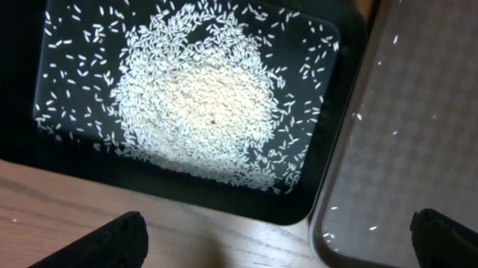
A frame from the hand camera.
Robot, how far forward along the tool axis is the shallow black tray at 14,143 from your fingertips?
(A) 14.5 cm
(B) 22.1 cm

A

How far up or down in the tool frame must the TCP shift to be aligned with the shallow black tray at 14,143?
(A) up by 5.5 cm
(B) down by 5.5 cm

B

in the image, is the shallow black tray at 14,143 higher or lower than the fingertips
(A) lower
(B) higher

B

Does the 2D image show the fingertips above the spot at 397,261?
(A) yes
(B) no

A

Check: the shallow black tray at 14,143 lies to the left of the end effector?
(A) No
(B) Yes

B

